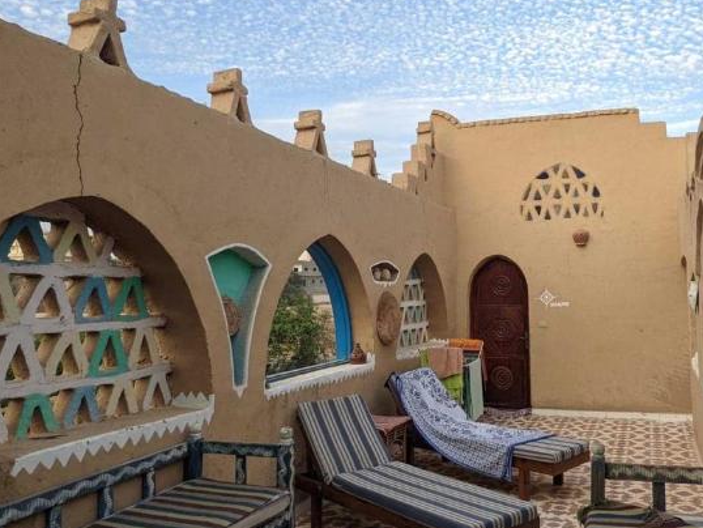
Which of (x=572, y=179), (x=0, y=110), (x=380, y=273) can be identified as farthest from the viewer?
(x=572, y=179)

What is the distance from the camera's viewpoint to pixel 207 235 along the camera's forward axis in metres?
5.00

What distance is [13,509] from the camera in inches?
141

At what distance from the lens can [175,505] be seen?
165 inches

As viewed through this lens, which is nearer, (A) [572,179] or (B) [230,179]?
(B) [230,179]

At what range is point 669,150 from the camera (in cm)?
929

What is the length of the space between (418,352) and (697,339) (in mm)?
3466

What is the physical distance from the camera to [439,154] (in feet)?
34.8

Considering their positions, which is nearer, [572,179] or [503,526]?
[503,526]

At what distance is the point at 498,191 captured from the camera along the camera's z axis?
34.0 ft

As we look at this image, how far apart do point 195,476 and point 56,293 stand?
1.52m

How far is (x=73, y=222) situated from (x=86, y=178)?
40 centimetres

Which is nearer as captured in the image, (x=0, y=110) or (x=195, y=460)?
(x=0, y=110)

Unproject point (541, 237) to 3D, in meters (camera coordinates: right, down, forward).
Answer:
(2.93, -0.41, 10.08)

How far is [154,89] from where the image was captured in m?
4.57

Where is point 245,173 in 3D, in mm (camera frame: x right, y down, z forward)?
(-793, -713, 5446)

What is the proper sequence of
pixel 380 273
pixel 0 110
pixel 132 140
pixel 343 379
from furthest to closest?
pixel 380 273 > pixel 343 379 > pixel 132 140 > pixel 0 110

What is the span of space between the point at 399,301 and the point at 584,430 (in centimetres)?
307

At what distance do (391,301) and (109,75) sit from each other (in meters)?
4.46

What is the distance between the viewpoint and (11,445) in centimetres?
396

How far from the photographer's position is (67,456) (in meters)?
4.00

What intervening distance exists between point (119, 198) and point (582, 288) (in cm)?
737

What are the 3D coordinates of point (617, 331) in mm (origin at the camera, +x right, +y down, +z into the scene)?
(3917, 993, 9545)
